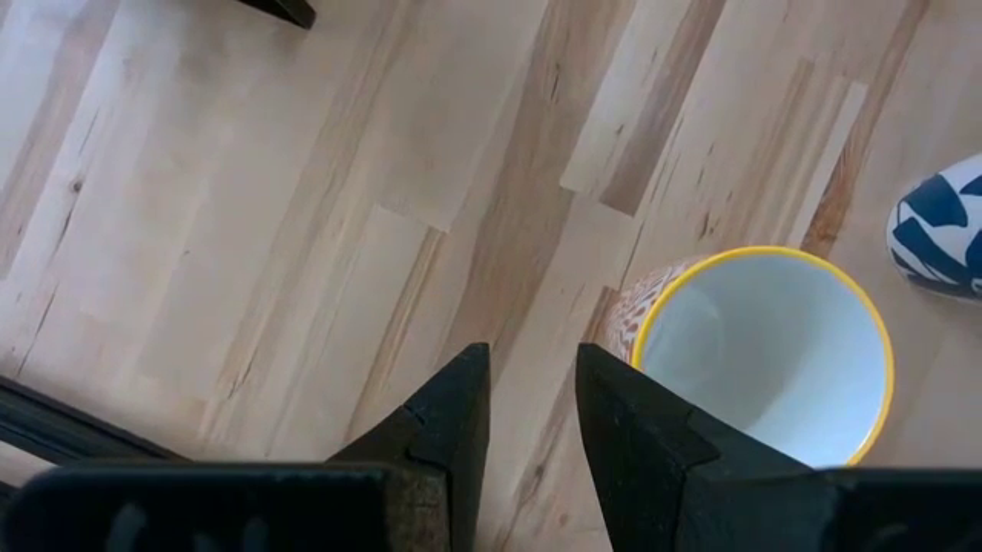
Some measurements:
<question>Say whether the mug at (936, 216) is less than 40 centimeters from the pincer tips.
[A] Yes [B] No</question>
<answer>A</answer>
